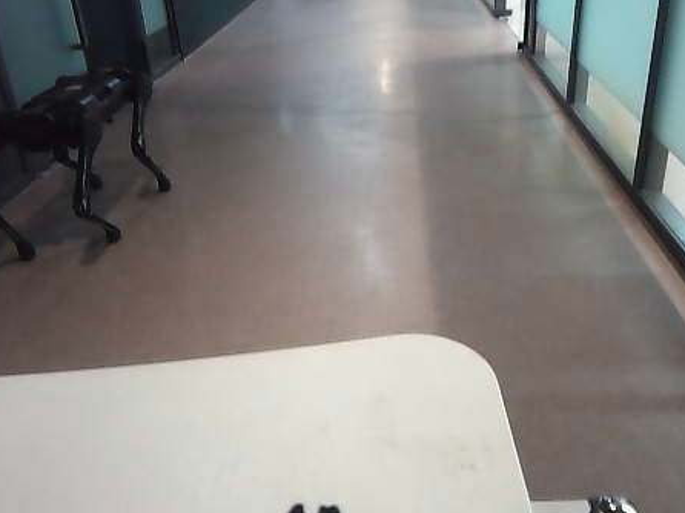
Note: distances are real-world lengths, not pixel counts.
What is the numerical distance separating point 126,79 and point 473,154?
4.404 ft

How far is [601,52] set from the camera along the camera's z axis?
2692 mm

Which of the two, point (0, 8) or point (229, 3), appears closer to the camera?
point (0, 8)

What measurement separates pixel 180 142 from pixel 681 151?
207.1cm

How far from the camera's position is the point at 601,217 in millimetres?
2254

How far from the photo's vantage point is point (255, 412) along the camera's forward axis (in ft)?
1.218

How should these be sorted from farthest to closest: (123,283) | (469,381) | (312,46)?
(312,46) → (123,283) → (469,381)

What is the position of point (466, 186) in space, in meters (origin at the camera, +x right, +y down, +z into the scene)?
(0.455, -0.257, 2.545)

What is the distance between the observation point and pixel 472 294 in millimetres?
1873

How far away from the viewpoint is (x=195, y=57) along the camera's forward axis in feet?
15.386

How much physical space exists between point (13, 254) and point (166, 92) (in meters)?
1.874

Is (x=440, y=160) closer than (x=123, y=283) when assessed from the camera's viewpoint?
No

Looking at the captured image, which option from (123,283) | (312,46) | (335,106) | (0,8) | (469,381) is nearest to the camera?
(469,381)

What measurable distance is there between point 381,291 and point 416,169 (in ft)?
3.025

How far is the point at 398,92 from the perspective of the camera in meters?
3.676

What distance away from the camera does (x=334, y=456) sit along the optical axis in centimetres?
33.8

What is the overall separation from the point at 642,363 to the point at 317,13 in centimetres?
461.8

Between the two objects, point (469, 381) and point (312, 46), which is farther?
point (312, 46)

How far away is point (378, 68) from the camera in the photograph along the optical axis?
4.183 meters

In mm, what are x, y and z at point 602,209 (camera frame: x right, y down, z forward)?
(878, -158, 2314)

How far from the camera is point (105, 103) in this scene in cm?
229.8

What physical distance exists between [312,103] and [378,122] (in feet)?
1.531

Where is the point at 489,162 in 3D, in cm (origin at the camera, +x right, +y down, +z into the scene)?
(58.1, -37.4, 274.0)
